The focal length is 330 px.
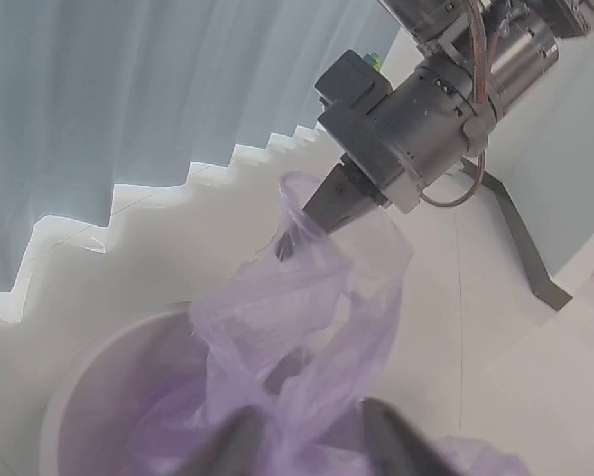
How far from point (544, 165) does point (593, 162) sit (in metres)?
0.438

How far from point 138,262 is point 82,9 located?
41.2 cm

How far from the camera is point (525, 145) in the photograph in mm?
1741

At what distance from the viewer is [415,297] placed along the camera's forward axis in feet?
2.610

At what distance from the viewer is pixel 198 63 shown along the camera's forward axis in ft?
1.818

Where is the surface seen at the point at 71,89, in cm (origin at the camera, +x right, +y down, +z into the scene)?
(-31.9, -20.7, 39.2)

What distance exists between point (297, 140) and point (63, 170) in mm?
908

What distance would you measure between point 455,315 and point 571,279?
23.59 inches

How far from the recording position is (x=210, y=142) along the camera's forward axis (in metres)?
0.767

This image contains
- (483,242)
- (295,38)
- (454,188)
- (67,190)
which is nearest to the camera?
(67,190)

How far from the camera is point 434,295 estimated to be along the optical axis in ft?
2.731

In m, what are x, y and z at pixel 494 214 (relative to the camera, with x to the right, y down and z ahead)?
(1.033, -0.119, 1.581)

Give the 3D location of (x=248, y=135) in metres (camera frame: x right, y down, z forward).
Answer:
(-0.135, -0.282, 0.895)

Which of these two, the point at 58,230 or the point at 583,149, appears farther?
the point at 583,149

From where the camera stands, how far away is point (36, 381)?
1.150ft

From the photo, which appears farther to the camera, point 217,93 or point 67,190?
point 217,93

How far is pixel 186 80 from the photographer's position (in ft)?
1.827

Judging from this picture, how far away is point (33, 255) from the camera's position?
481mm

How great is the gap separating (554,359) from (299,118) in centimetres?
112.8

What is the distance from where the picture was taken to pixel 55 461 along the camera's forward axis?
137mm

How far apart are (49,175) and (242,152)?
0.619 meters

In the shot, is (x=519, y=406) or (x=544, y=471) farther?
(x=519, y=406)

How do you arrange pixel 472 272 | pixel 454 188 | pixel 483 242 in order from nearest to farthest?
pixel 472 272, pixel 483 242, pixel 454 188
